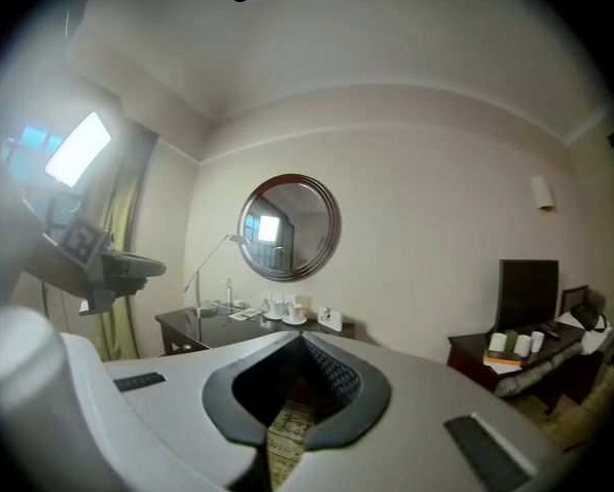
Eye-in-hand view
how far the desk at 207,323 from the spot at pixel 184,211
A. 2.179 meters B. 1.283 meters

B

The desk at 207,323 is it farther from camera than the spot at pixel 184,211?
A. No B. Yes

A

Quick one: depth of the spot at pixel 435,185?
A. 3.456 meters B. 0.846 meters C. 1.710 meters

B

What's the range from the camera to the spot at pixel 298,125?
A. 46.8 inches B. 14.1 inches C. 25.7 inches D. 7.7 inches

A

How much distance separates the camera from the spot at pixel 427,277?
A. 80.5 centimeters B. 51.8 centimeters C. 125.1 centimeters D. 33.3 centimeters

A

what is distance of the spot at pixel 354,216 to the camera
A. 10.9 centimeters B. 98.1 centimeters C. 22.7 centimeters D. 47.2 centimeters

B

